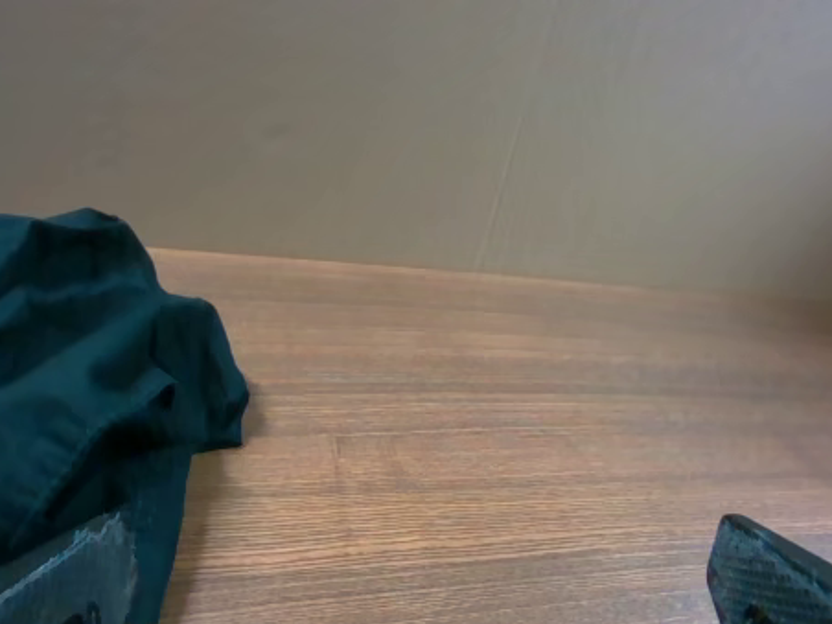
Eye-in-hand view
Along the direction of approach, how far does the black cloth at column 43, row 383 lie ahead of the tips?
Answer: 14.1 cm
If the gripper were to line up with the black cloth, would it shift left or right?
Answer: left
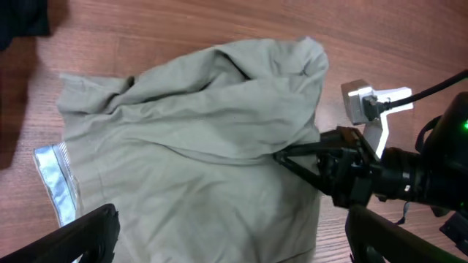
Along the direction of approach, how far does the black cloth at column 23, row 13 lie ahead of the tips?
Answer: 14.6 cm
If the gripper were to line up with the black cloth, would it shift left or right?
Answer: left
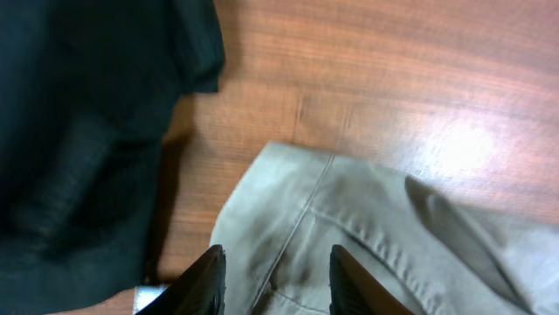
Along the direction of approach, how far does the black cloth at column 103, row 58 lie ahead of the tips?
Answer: 3.9 cm
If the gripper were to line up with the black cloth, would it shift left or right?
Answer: left
